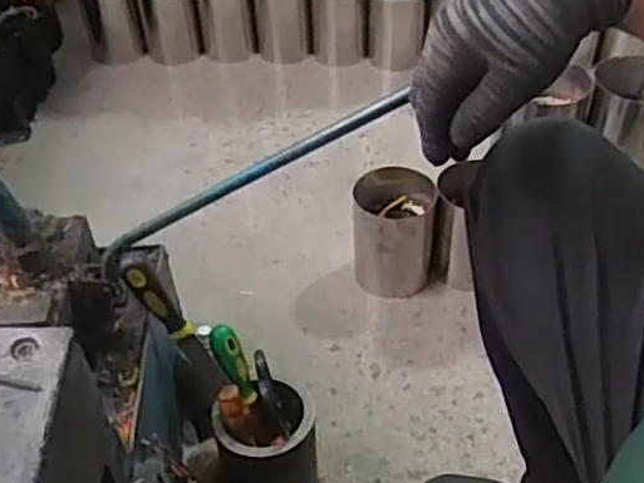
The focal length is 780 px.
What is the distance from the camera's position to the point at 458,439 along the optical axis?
986 millimetres

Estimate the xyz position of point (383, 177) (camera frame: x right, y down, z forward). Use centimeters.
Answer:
(9.3, -9.6, 117.6)

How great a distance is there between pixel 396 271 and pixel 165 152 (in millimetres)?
574

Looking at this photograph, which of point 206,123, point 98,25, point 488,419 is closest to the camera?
point 488,419

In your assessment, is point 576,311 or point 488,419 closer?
point 576,311

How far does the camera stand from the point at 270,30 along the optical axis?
1.695 meters

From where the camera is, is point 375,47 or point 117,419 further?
point 375,47

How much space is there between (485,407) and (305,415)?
298 millimetres

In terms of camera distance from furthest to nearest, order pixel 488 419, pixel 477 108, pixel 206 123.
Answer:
1. pixel 206 123
2. pixel 488 419
3. pixel 477 108

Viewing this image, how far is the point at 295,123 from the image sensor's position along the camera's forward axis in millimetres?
1534

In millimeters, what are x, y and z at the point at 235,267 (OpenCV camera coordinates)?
(-137, 42, 1239)

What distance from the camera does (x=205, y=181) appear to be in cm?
144.9

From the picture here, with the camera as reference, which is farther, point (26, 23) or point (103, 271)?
point (26, 23)

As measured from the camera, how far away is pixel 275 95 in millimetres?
1625

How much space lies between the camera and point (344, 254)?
4.111 feet

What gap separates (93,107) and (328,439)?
0.954m

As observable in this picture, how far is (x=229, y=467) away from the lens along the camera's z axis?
35.42 inches

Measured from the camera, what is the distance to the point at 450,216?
3.708 feet

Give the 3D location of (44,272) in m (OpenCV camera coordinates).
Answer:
(-0.257, 0.030, 0.734)

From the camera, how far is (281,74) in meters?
1.703

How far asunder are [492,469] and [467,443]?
0.157 feet

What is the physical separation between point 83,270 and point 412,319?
0.540m

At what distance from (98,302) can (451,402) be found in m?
0.498
